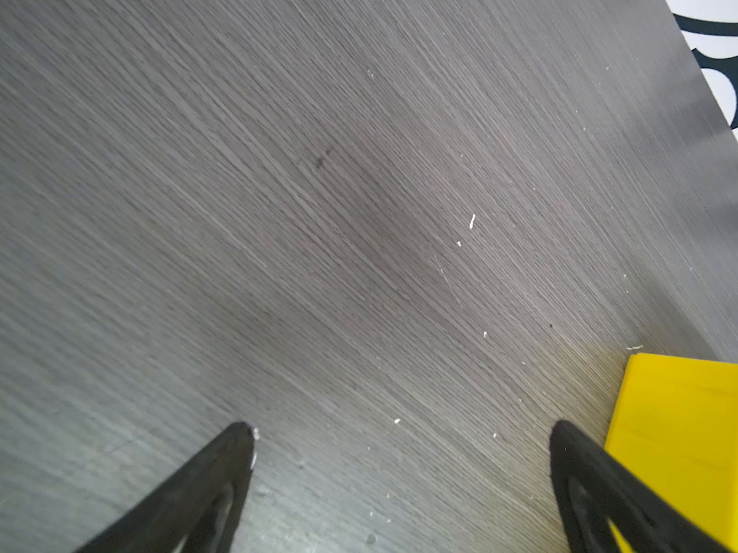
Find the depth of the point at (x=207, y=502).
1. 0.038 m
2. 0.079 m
2.
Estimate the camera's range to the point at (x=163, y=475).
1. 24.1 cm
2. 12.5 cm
2.
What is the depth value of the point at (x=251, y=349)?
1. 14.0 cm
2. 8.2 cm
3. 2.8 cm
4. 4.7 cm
1.
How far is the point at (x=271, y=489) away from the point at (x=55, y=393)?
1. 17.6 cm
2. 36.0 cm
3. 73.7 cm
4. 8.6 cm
4.
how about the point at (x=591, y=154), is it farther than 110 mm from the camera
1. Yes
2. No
1.
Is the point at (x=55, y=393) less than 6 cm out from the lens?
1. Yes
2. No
2.
